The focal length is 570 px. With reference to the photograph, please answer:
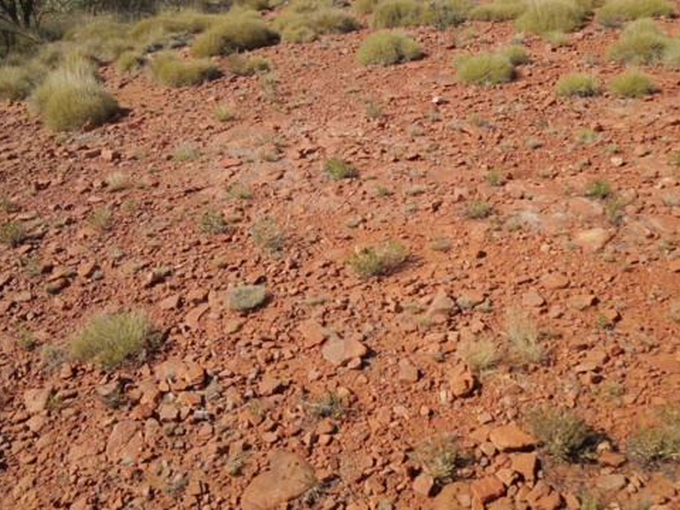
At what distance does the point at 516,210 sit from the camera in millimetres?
5150

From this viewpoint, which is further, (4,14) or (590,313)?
(4,14)

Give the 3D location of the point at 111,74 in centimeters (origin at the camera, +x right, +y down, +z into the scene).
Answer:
(-407, -322, 1033)

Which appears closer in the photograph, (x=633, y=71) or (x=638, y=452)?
(x=638, y=452)

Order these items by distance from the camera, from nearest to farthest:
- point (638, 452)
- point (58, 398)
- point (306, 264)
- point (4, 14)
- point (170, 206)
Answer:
point (638, 452) → point (58, 398) → point (306, 264) → point (170, 206) → point (4, 14)

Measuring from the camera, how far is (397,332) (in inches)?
159

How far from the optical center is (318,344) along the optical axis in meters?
4.04

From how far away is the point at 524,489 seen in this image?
2899mm

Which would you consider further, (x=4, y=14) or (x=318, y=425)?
(x=4, y=14)

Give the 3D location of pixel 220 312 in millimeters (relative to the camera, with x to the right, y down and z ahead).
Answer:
(-927, 446, 4460)

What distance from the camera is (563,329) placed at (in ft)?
12.5

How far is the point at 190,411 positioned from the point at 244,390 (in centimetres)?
35

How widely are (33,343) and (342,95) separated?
534cm

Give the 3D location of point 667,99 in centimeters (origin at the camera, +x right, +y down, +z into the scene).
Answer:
(404, -191, 680)

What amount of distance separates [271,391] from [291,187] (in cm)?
282

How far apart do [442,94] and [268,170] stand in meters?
2.88

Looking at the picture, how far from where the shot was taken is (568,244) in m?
4.59

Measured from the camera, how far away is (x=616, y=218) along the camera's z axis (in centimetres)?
481

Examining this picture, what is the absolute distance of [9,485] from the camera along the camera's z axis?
3.39 m

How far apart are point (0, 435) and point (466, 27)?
9580 mm

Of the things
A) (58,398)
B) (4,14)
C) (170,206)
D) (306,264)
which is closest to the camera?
(58,398)

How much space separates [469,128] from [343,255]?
9.23 ft

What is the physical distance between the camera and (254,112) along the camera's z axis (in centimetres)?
797
